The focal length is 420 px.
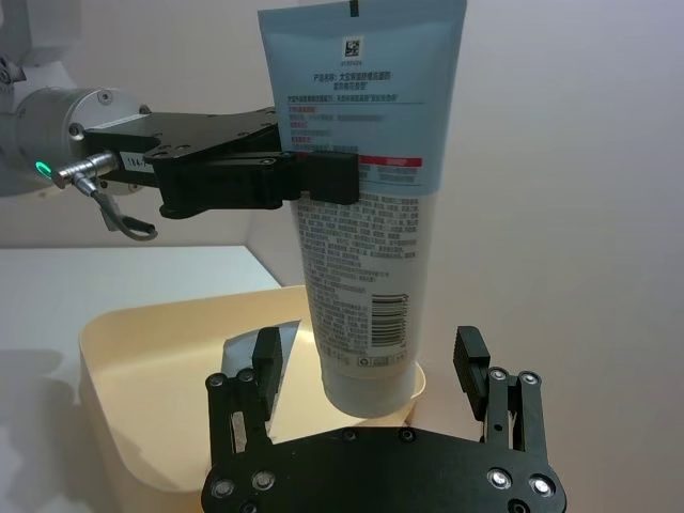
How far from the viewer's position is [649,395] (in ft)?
1.121

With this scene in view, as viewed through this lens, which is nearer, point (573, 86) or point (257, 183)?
point (257, 183)

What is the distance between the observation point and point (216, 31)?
0.671 meters

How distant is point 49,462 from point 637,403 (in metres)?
0.518

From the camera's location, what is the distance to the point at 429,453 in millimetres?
114

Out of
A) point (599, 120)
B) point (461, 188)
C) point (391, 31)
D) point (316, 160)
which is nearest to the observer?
point (391, 31)

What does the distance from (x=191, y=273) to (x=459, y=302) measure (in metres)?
0.472

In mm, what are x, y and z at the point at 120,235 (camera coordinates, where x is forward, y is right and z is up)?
(756, -405, 38)

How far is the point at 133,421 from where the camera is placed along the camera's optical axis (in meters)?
0.439

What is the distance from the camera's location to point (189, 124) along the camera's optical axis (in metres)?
0.198

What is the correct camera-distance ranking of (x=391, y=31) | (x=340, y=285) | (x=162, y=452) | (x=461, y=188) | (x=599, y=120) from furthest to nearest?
(x=461, y=188)
(x=162, y=452)
(x=599, y=120)
(x=340, y=285)
(x=391, y=31)

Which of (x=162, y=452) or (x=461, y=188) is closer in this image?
(x=162, y=452)

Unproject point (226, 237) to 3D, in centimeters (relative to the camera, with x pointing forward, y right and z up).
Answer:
(87.0, -24.4, 3.9)

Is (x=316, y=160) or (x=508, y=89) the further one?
(x=508, y=89)

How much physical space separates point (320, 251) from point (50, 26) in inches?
8.10

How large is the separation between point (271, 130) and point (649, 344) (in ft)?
1.141

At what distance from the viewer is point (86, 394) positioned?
0.432 m

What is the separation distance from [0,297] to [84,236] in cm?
19.7

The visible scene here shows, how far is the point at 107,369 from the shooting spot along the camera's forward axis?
19.01 inches

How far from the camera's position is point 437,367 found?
0.514 metres

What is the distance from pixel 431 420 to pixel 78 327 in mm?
469

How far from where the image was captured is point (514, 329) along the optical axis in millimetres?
433

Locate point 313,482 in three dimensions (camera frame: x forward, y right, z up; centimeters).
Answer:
(10.9, -0.8, -5.9)
